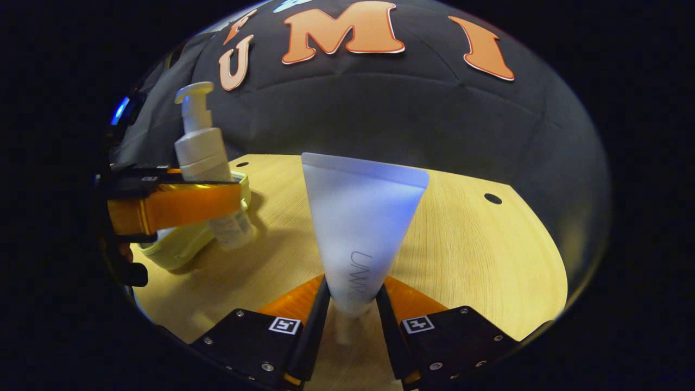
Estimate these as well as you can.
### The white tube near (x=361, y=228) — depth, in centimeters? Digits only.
7.0

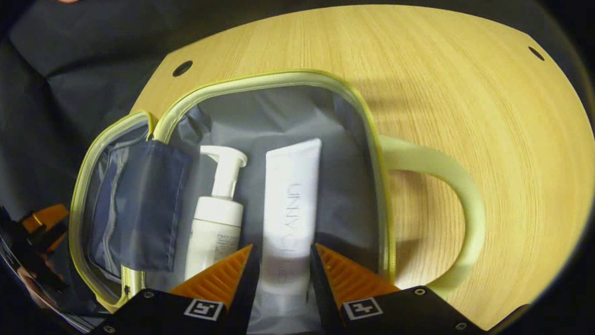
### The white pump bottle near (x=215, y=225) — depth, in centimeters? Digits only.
15.9

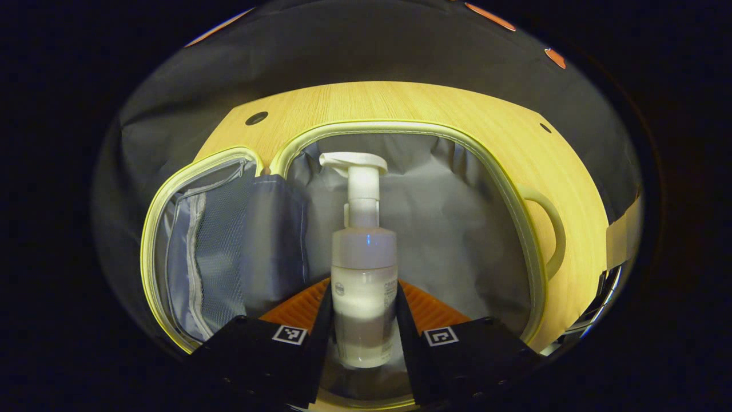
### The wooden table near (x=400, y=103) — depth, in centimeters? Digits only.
33.8

